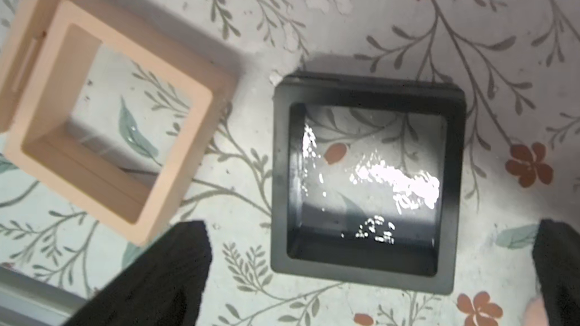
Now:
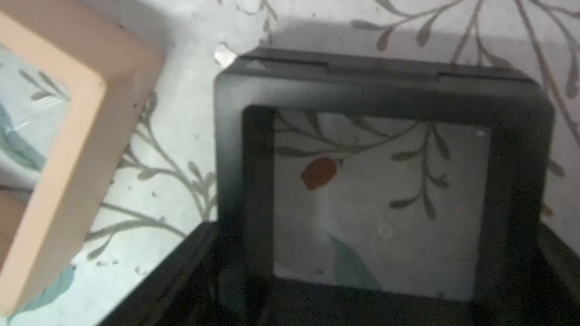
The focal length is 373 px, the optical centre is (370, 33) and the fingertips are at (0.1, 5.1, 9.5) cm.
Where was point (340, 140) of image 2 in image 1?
[348, 131]
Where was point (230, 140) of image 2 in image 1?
[281, 125]
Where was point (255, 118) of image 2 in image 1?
[295, 114]
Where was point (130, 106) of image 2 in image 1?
[218, 110]
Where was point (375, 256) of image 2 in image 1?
[372, 209]
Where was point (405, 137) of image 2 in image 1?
[389, 127]
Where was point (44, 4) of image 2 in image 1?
[171, 49]
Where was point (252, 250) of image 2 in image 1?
[293, 202]
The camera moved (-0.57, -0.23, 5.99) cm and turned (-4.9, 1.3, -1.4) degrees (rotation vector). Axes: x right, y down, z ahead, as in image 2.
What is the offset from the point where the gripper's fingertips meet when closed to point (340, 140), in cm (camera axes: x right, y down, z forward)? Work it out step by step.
Same point in image 1: (348, 131)
Lens distortion: small, but non-square pixels can throw off triangulation
Depth by eye ≈ 10.0 cm
Right of the camera ≈ -0.8 cm
Down from the camera ≈ 2.7 cm
From the fingertips = (right, down, depth) - fingertips = (-0.8, 2.7, 10.0) - (0.1, 5.1, 9.5) = (-0.9, -2.4, 0.5) cm
If I closed now, would that point be between the fingertips? no
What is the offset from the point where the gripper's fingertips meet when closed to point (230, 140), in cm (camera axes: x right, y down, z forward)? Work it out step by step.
Same point in image 1: (281, 125)
Lens distortion: small
Without the rotation = (281, 125) rotated by (4.9, -1.3, 1.4) degrees = (272, 90)
Disparity in y = 90 - 140 = -50 px
Pixels from centre = 90 - 33 = 57 px
Depth = (focal length × move down - pixels from centre × move ahead) / disparity = (373 × (-0.23) - 57 × 5.99) / (-50) = (-85.79 - 341.43) / (-50) = -427.22 / (-50) = 8.5 cm
Right of the camera = (x - centre x) × depth / focal length = (230 - 370) × 8.5 / 373 = -3.2 cm
Down from the camera = (y - centre y) × depth / focal length = (140 - 33) × 8.5 / 373 = 2.4 cm
From the fingertips = (right, down, depth) - fingertips = (-3.2, 2.4, 8.5) - (0.1, 5.1, 9.5) = (-3.3, -2.7, -1.0) cm
If I closed now, would that point be between the fingertips? no
